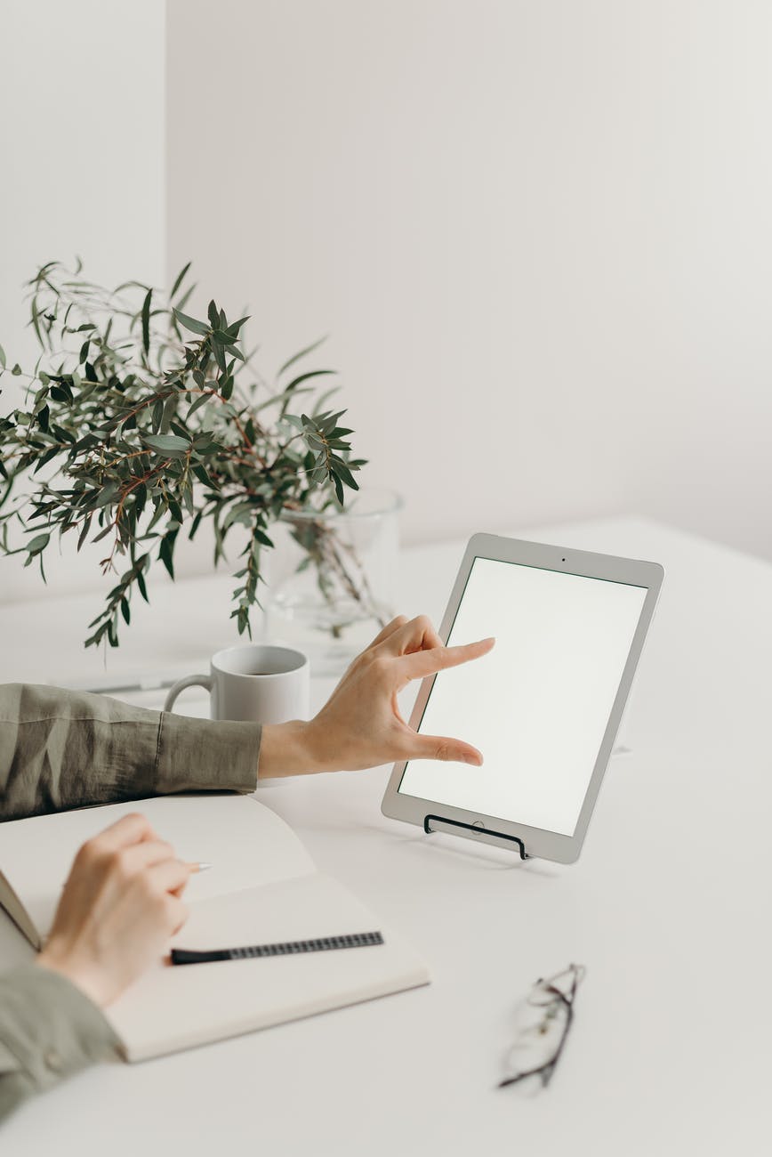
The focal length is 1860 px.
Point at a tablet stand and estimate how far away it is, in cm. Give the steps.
Position in the image: (478, 832)
Endpoints: (424, 818), (525, 847)
Apparent size = √((525 - 424)² + (847 - 818)²) = 105 px
Physical size ≈ 8.0 cm
Distance from the camera = focal length · physical size / apparent size = 1860 · 8.0 / 105 = 141.7 cm
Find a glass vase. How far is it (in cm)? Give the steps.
Position in the image: (333, 578)
Endpoints: (312, 671), (367, 490)
Apparent size = √((367 - 312)² + (671 - 490)²) = 189 px
Physical size ≈ 18.7 cm
Distance from the camera = focal length · physical size / apparent size = 1860 · 18.7 / 189 = 184.0 cm
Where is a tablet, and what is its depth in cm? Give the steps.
Position in the image: (529, 694)
Endpoints: (478, 837), (580, 551)
Apparent size = √((580 - 478)² + (837 - 551)²) = 304 px
Physical size ≈ 23.9 cm
Distance from the camera = focal length · physical size / apparent size = 1860 · 23.9 / 304 = 146.2 cm
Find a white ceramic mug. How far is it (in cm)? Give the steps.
Position in the image: (253, 683)
Endpoints: (170, 689), (308, 683)
Apparent size = √((308 - 170)² + (689 - 683)²) = 138 px
Physical size ≈ 11.4 cm
Distance from the camera = focal length · physical size / apparent size = 1860 · 11.4 / 138 = 153.7 cm
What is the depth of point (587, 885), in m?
1.39
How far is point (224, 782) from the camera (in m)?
1.45
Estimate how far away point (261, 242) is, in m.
2.10
